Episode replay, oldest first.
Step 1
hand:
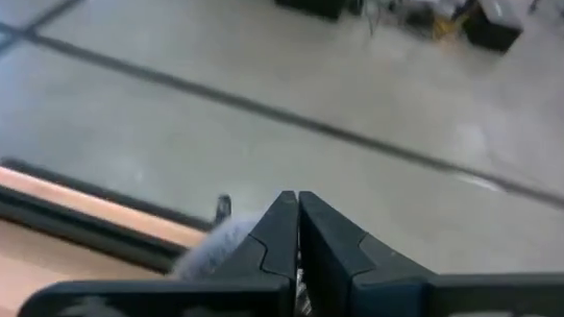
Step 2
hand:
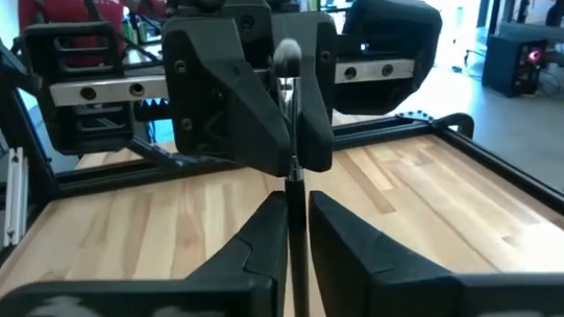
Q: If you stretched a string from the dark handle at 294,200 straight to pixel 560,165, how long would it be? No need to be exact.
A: 2.5 metres
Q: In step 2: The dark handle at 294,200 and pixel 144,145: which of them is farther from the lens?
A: Pixel 144,145
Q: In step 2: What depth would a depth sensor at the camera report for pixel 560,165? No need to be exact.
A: 2.0 metres
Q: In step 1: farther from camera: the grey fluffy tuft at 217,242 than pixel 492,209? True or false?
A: False
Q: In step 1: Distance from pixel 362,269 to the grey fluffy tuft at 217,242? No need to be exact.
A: 0.1 metres
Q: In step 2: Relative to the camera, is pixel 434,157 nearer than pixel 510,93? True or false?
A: True
